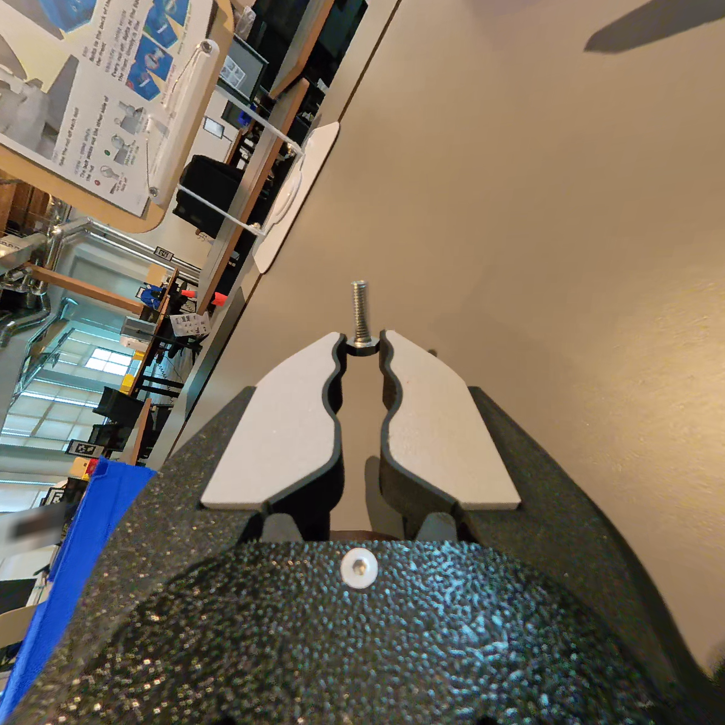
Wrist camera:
Relative to the camera, the bolt @ x=359, y=310 sits at a depth of 0.124 metres.
From the lens, the tan table @ x=549, y=196 is about 0.130 metres away.
The range from the camera to the point at x=250, y=28 is 1.733 metres.
The camera is separated from the point at x=657, y=564 by 0.075 metres.
From the viewpoint of this photo, the point at x=608, y=255 is 0.106 metres away.
